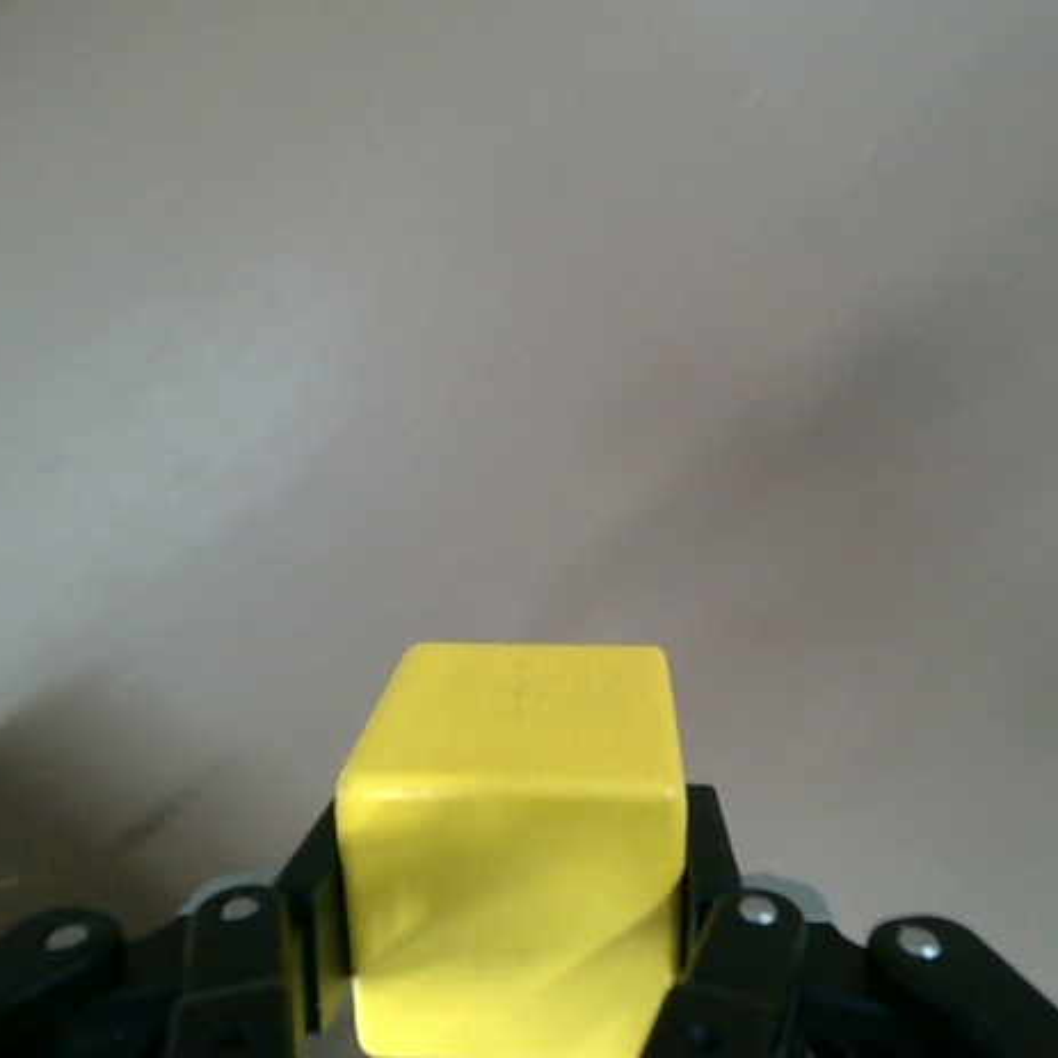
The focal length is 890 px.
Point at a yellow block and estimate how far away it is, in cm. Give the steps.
Location: (510, 789)
Edges: (341, 851), (684, 851)
Span in pixels = 684 - 341 = 343 px
True span: about 5.1 cm
Depth = focal length * true span / span in pixels = 890 * 5.1 / 343 = 13.2 cm
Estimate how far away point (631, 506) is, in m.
0.49
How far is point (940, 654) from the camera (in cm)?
52.2
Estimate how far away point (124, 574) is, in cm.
47.1
